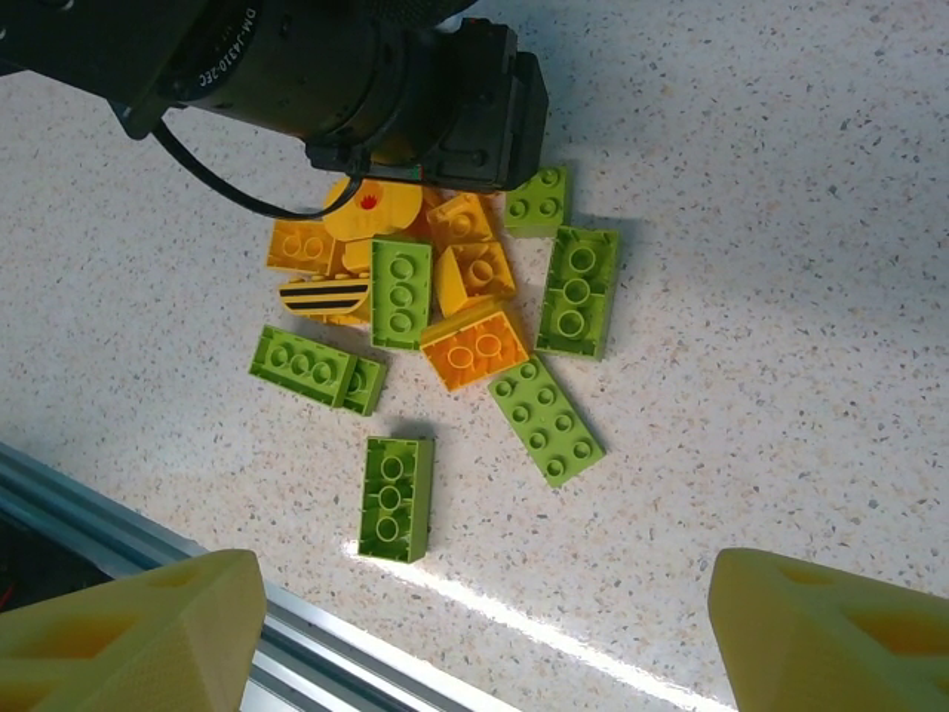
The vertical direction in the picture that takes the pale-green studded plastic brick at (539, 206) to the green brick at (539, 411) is down.
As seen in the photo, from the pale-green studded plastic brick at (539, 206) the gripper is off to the left.
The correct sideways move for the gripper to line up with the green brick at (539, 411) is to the right.
